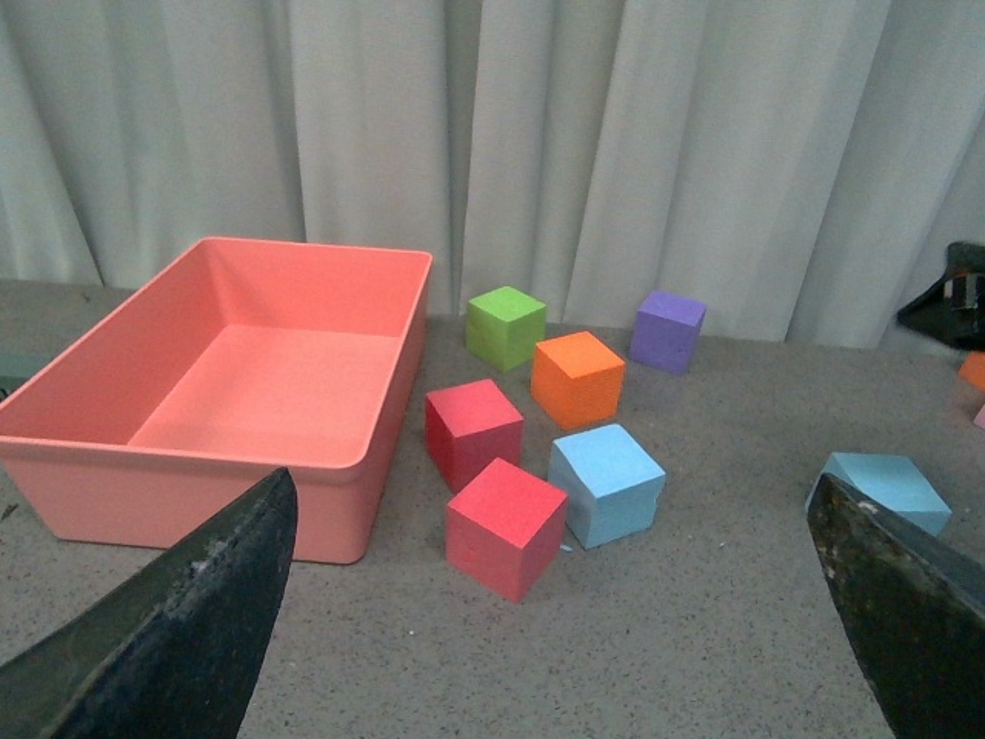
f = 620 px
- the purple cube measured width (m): 0.065
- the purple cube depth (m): 0.633
